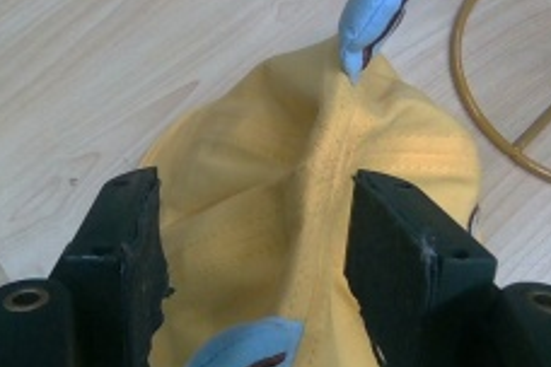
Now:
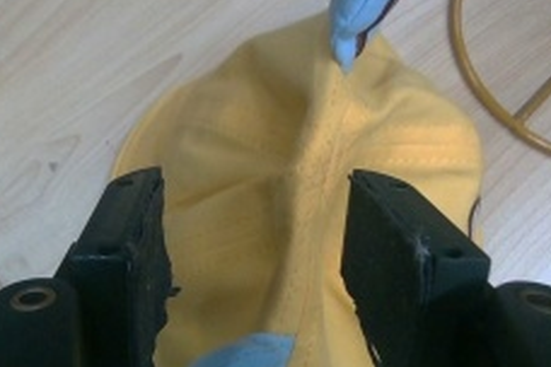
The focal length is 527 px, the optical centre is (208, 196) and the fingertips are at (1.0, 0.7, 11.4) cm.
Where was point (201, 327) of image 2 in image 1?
[213, 322]
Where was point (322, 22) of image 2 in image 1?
[332, 42]
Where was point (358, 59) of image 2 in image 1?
[364, 72]
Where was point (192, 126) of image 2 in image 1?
[207, 140]
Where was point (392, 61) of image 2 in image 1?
[396, 81]
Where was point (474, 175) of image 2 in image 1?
[473, 184]
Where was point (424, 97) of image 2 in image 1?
[425, 108]
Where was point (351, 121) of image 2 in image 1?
[358, 124]
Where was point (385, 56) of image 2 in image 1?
[389, 77]
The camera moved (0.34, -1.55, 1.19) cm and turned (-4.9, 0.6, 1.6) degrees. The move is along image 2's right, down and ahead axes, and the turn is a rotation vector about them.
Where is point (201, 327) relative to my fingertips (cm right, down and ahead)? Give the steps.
In image 1: (213, 322)
Lens distortion: small
Without the rotation = (213, 322) rotated by (4.9, -0.6, -1.6) degrees = (210, 275)
Parallax in y = 275 − 327 = -52 px
Pixels from centre = 275 − 196 = 79 px
Depth = (focal length × move down − pixels from centre × move ahead) ÷ parallax = (527 × (-1.55) − 79 × 1.19) ÷ (-52) = (-816.85 − 94.01) ÷ (-52) = -910.86 ÷ (-52) = 17.5 cm
Right of the camera = (x − centre x) × depth ÷ focal length = (201 − 208) × 17.5 ÷ 527 = -0.2 cm
Down from the camera = (y − centre y) × depth ÷ focal length = (327 − 196) × 17.5 ÷ 527 = 4.4 cm
Offset = (right, down, depth) − fingertips = (-0.2, 4.4, 17.5) − (1.0, 0.7, 11.4) = (-1.2, 3.7, 6.1) cm
Between the fingers? no
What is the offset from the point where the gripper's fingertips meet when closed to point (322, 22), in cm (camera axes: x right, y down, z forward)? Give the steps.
In image 1: (332, 42)
Lens distortion: small
Without the rotation = (332, 42) rotated by (4.9, -0.6, -1.6) degrees = (325, -11)
Parallax in y = -11 − 22 = -33 px
Pixels from centre = -11 − 196 = -207 px
Depth = (focal length × move down − pixels from centre × move ahead) ÷ parallax = (527 × (-1.55) − (-207) × 1.19) ÷ (-33) = (-816.85 − (-246.33)) ÷ (-33) = -570.52 ÷ (-33) = 17.3 cm
Right of the camera = (x − centre x) × depth ÷ focal length = (322 − 208) × 17.3 ÷ 527 = 3.7 cm
Down from the camera = (y − centre y) × depth ÷ focal length = (22 − 196) × 17.3 ÷ 527 = -5.7 cm
Offset = (right, down, depth) − fingertips = (3.7, -5.7, 17.3) − (1.0, 0.7, 11.4) = (2.7, -6.4, 5.9) cm
Between the fingers? no
